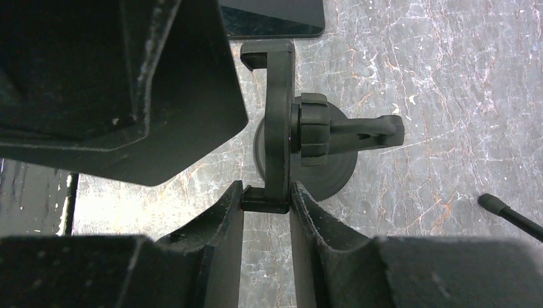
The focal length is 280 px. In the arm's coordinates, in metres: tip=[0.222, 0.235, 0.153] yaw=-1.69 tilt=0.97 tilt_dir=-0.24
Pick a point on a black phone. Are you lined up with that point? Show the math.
Black phone: at (255, 18)
Spot straight below the gripper: (267, 186)
Error right in the image ≈ 0.009 m (as if seen from straight overhead; perspective puts the point's pixel left of the landing spot)
Error up in the image ≈ 0.171 m
Image right, in the arm's axes = (cos(yaw), sin(yaw)) = (cos(-1.69), sin(-1.69)) = (-0.119, -0.993)
Image up, in the arm's axes = (-sin(yaw), cos(yaw)) = (0.993, -0.119)
Move = error right × image right + error up × image up = 0.009 × (-0.119, -0.993) + 0.171 × (0.993, -0.119) = (0.169, -0.029) m
Goal = tip + move = (0.222, 0.235) + (0.169, -0.029) = (0.391, 0.206) m
Length of the move = √(0.169² + (-0.029)²) = 0.171 m
Lined up (within 0.02 m)? 0.171 ≥ 0.02, so no
